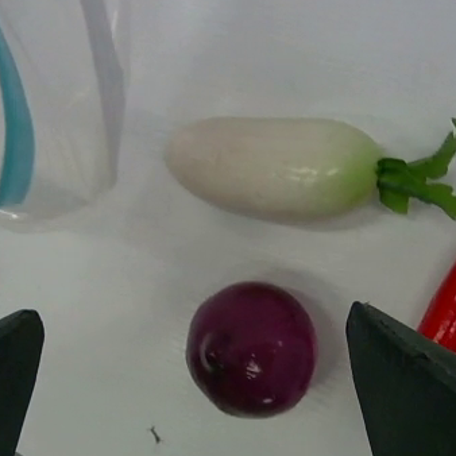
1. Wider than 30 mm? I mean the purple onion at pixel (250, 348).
yes
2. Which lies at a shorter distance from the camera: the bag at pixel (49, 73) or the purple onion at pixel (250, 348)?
In the depth comparison of the bag at pixel (49, 73) and the purple onion at pixel (250, 348), the closer one is the purple onion.
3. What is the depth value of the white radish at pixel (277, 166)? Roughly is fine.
The camera sees the white radish at pixel (277, 166) at a depth of 281 mm.
